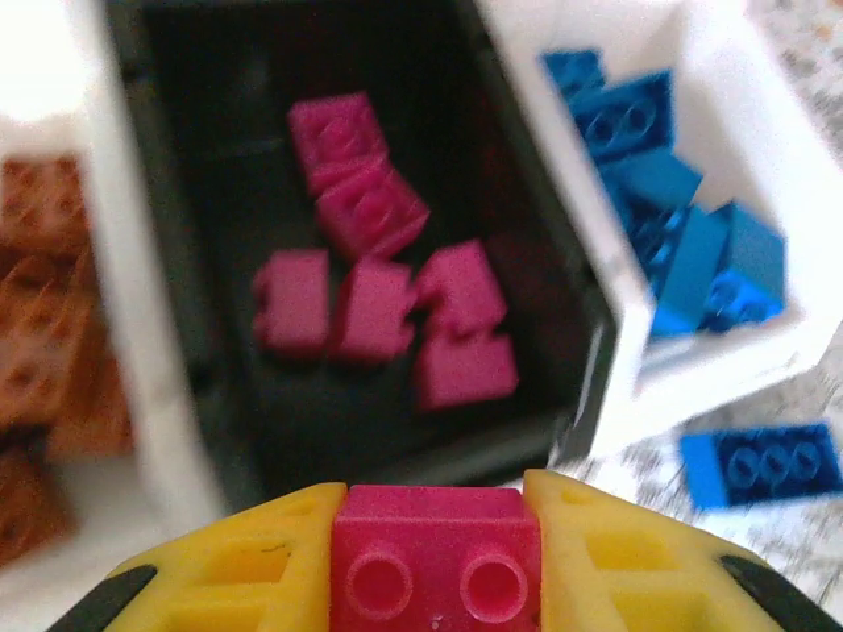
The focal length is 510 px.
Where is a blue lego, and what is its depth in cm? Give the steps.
Pixel: (761, 464)
Edge pixels: (756, 428), (765, 500)
Size in the image = sqrt((765 - 756)**2 + (500 - 428)**2) = 73 px
Real size ~ 2.9 cm
Distance = focal length * real size / size in the image = 510 * 2.9 / 73 = 20.3 cm
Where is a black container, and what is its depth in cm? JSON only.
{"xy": [198, 395], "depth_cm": 12.1}
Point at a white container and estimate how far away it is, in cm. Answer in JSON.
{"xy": [685, 375], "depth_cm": 19.0}
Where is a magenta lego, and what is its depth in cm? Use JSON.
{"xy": [435, 566], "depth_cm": 7.2}
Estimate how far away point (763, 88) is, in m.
0.207
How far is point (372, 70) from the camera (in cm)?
20.5
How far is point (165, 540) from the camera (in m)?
0.176
